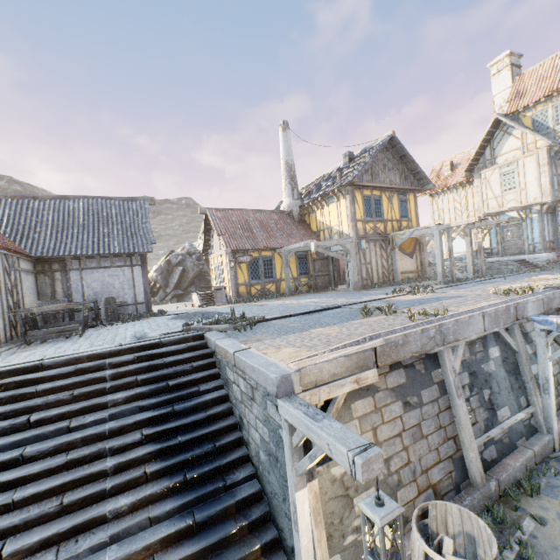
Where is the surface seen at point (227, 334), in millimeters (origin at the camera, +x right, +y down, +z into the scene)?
(-1286, 1351, 6918)

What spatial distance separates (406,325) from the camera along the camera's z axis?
538 centimetres

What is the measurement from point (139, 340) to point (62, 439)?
2.45m

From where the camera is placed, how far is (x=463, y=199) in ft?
71.4

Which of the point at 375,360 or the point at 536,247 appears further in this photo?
the point at 536,247

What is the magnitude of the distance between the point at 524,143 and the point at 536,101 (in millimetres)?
2208

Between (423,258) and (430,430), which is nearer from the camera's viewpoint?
(430,430)

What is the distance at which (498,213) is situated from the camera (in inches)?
732

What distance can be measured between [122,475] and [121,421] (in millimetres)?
936

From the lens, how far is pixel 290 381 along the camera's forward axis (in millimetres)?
3699

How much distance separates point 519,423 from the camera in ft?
20.4

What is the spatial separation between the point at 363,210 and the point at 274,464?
14686 millimetres

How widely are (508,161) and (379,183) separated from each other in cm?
887

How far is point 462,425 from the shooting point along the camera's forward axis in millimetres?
5219

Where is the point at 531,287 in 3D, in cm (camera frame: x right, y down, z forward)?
(752, 22, 838)

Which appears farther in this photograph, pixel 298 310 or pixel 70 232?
pixel 70 232

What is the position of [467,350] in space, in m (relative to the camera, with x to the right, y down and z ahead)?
(3.98, 1.49, 5.94)

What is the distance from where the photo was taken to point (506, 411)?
6.09 metres

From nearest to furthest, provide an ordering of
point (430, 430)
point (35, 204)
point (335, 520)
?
1. point (335, 520)
2. point (430, 430)
3. point (35, 204)

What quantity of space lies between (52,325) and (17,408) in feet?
19.6

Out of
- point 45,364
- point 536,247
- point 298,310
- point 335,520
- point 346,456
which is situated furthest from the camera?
point 536,247

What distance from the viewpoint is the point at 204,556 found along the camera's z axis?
395 cm

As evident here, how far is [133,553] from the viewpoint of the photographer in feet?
12.4
